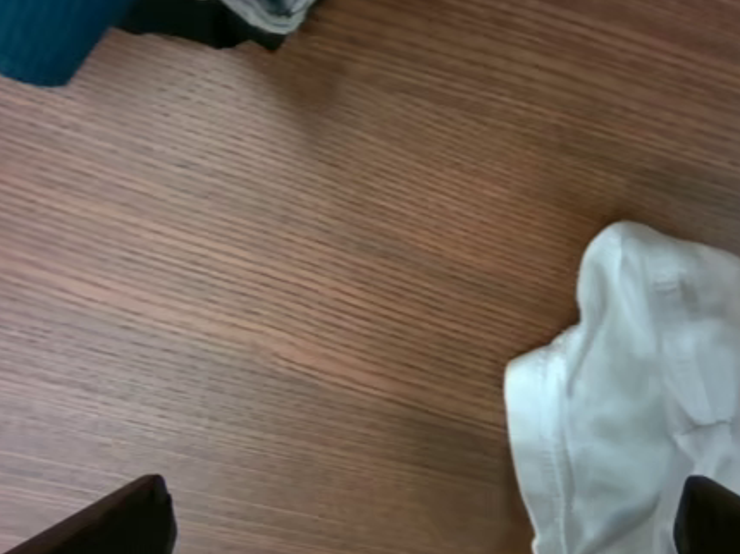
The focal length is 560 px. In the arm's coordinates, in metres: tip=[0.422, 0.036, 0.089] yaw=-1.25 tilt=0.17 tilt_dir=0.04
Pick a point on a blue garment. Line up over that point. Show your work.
Blue garment: pixel (28, 35)
Spot straight below the gripper: (413, 319)
Error right in the picture: about -0.057 m
Error up in the picture: about 0.074 m
Picture right, in the arm's axes = (cos(yaw), sin(yaw)) = (cos(-1.25), sin(-1.25)) = (0.315, -0.949)
Picture up, in the arm's axes = (-sin(yaw), cos(yaw)) = (0.949, 0.315)
Move = error right * picture right + error up * picture up = -0.057 * (0.315, -0.949) + 0.074 * (0.949, 0.315) = (0.052, 0.077) m
New position = tip + move = (0.422, 0.036) + (0.052, 0.077) = (0.474, 0.113) m
Length of the move = sqrt(0.052^2 + 0.077^2) = 0.093 m
Lined up before moving (within 0.02 m)? 0.093 >= 0.02, so no
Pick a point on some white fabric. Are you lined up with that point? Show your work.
White fabric: pixel (716, 375)
Spot straight below the gripper: (413, 319)
Error right in the picture: about 0.089 m
Error up in the picture: about -0.008 m
Picture right, in the arm's axes = (cos(yaw), sin(yaw)) = (cos(-1.25), sin(-1.25)) = (0.315, -0.949)
Picture up, in the arm's axes = (-sin(yaw), cos(yaw)) = (0.949, 0.315)
Move = error right * picture right + error up * picture up = 0.089 * (0.315, -0.949) + (-0.008) * (0.949, 0.315) = (0.020, -0.087) m
New position = tip + move = (0.422, 0.036) + (0.020, -0.087) = (0.442, -0.051) m
Length of the move = sqrt(0.020^2 + (-0.087)^2) = 0.089 m
Lined up (within 0.02 m)? 0.089 >= 0.02, so no
